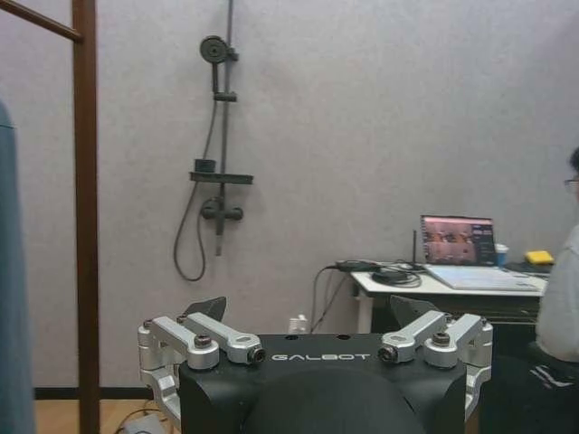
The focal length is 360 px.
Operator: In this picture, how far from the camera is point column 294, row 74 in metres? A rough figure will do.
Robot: about 1.6 meters
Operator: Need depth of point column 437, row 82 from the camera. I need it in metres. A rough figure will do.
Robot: about 1.7 meters
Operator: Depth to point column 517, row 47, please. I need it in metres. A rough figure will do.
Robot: about 1.7 meters
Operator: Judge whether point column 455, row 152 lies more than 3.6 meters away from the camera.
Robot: no
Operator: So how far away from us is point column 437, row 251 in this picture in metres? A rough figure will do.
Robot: about 1.5 meters
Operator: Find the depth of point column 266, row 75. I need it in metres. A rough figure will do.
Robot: about 1.6 meters
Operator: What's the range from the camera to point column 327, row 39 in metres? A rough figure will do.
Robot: about 1.6 meters
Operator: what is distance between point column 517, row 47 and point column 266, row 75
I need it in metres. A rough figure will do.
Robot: about 1.2 meters
